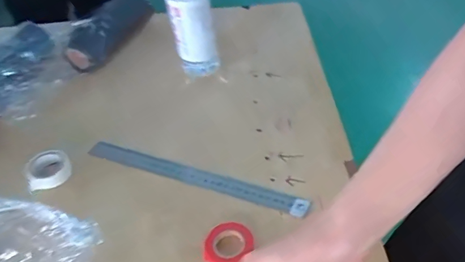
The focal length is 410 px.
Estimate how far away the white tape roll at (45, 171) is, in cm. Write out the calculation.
Edges: (25, 171), (72, 171)
Physical size ≈ 6.3 cm
Size in pixels = 72 − 25 = 47 px
Distance from the camera = focal length × physical size ÷ size in pixels = 410 × 6.3 ÷ 47 = 55.0 cm
